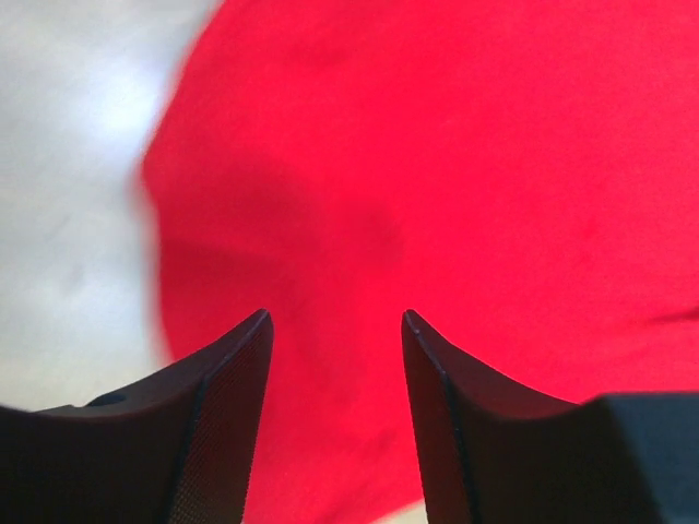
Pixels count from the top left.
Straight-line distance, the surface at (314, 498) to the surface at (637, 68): 33.1 cm.
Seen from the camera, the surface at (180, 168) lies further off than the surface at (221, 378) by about 11.1 cm.
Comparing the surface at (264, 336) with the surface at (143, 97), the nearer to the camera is the surface at (264, 336).
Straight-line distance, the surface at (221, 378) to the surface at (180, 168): 14.2 cm.
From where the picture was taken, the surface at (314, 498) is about 26.4 cm away.
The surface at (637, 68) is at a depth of 25.8 cm.
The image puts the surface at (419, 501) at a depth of 28.9 cm.
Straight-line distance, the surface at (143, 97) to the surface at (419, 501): 29.1 cm.
